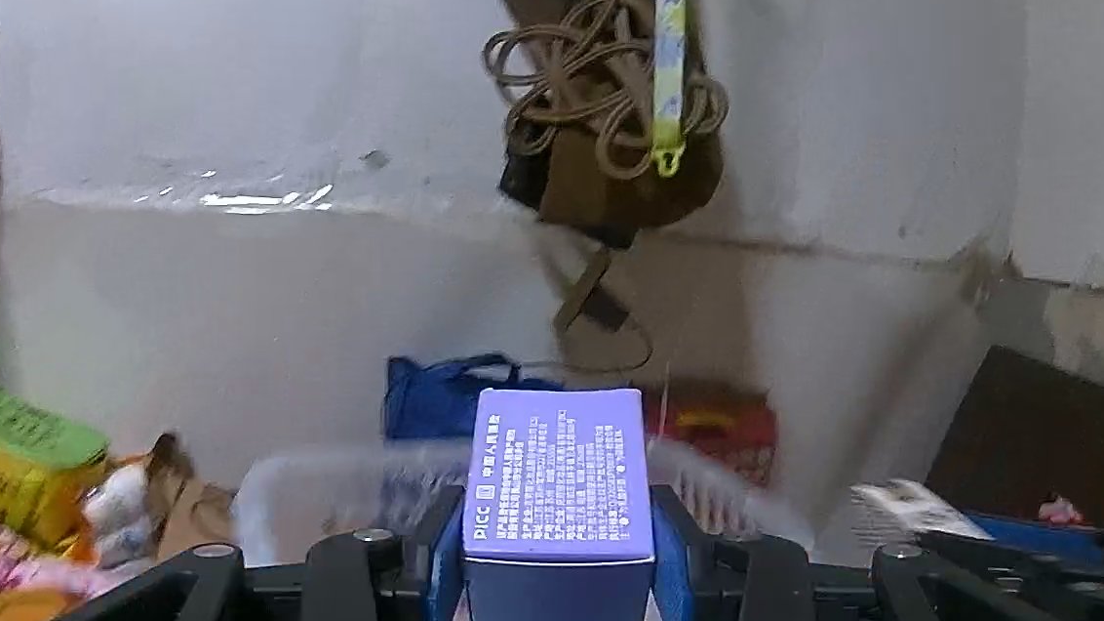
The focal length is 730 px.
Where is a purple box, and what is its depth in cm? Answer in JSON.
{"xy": [557, 510], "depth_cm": 12.7}
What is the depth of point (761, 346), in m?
1.168
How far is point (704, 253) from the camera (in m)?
1.115
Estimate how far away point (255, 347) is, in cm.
100.1
